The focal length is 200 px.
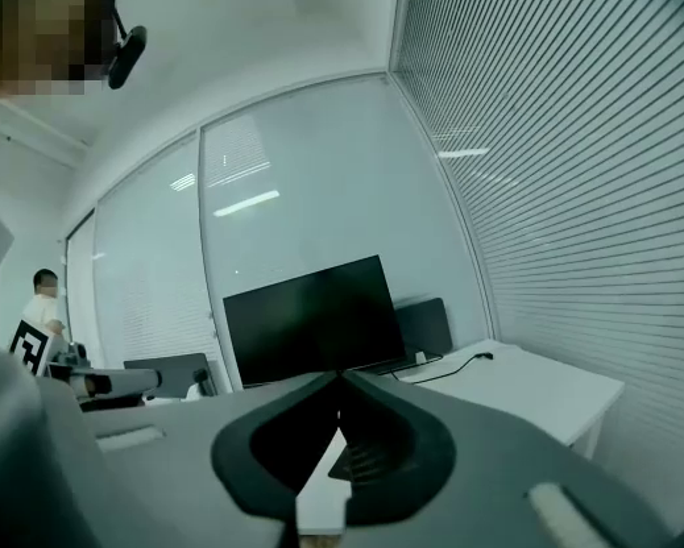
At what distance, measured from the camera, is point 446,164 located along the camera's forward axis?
77.9 cm

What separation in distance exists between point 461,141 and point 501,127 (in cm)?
21.1

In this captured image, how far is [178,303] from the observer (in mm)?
842

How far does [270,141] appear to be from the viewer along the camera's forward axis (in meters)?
0.874

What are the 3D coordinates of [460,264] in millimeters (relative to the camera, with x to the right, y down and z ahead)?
(508, -44, 777)

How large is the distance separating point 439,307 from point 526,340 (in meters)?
0.357

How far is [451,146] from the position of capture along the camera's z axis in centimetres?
70.1

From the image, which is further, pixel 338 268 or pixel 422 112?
pixel 422 112

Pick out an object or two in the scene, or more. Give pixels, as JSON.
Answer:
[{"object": "desk", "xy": [546, 385]}]

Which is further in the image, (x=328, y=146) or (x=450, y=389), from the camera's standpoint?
(x=328, y=146)

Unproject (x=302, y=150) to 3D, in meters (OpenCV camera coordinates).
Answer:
(-0.190, -0.588, 0.858)

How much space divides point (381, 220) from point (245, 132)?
876 mm

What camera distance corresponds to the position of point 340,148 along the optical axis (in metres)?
0.847

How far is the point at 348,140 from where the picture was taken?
0.848 m

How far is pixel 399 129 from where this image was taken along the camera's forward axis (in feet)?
2.741

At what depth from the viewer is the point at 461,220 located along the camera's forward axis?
2.540 feet

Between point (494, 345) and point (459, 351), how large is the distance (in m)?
0.145
